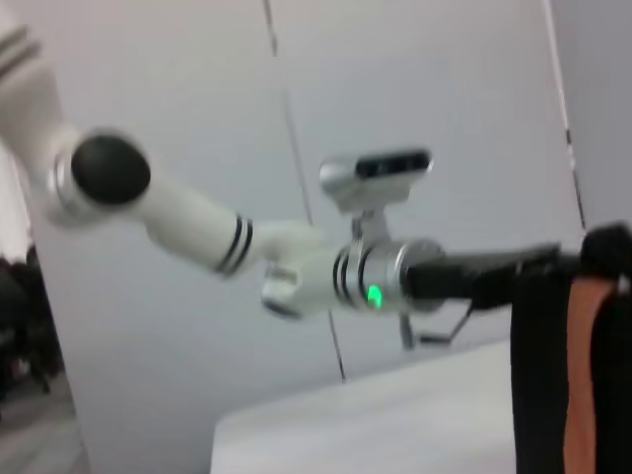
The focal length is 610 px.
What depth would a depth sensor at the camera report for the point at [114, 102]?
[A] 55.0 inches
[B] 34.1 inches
[B] 34.1 inches

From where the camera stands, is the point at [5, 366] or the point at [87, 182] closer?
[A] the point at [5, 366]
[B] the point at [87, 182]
[B] the point at [87, 182]

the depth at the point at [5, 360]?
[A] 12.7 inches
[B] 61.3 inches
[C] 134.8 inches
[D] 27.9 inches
[C] 134.8 inches

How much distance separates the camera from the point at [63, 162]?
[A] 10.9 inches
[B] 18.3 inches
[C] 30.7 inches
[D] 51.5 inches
[B] 18.3 inches

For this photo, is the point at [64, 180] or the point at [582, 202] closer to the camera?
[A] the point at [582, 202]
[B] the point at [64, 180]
[B] the point at [64, 180]

